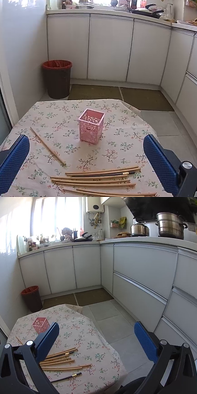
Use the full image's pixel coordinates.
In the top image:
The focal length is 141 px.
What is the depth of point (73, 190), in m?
0.337
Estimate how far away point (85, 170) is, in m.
0.406
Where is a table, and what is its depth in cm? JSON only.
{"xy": [46, 112], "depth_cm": 65.3}
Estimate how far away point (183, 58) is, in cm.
94.0
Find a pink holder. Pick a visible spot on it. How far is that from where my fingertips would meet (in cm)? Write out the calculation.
Where the fingertips would meet: at (87, 133), depth ≈ 13.1 cm
Pink holder: at (92, 126), depth ≈ 46.1 cm
Forward = object depth − fingertip depth = 46.1 − 13.1 = 33.0 cm
Right of the fingertips ≈ 1.6 cm
Down from the fingertips ≈ 6.3 cm
Total distance = √(forward² + right² + down²) = √(33.0² + 1.6² + 6.3²) = 33.6 cm
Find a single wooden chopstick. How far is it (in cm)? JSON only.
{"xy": [46, 146], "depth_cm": 47.6}
